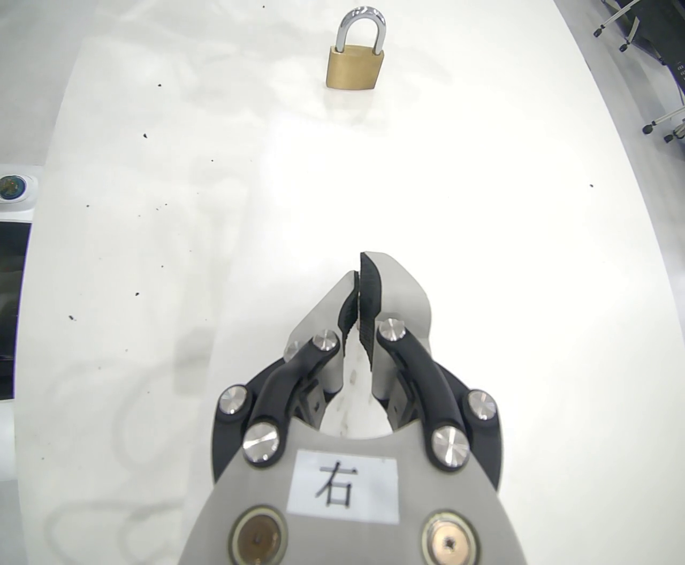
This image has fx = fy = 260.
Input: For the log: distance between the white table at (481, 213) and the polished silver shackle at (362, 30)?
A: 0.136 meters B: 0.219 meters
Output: B
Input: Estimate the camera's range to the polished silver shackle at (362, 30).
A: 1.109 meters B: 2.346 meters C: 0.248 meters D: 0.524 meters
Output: C
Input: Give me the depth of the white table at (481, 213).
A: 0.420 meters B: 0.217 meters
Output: B
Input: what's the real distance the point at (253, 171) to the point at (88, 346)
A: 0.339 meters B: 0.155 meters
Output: B
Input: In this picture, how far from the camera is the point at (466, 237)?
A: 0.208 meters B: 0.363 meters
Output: A
